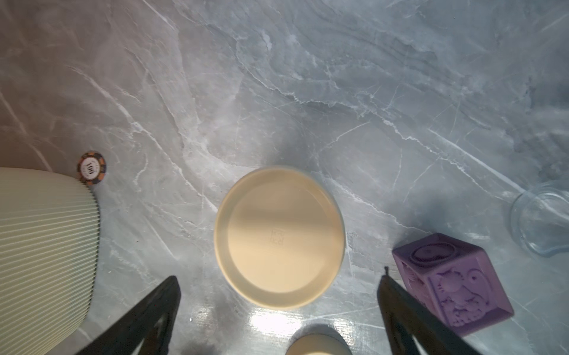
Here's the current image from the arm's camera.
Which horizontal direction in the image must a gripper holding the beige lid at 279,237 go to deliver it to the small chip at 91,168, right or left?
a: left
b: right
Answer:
a
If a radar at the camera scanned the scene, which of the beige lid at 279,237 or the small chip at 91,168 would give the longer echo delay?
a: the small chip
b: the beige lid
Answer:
a
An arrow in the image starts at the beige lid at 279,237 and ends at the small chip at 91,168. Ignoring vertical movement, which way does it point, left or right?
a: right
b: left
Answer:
b
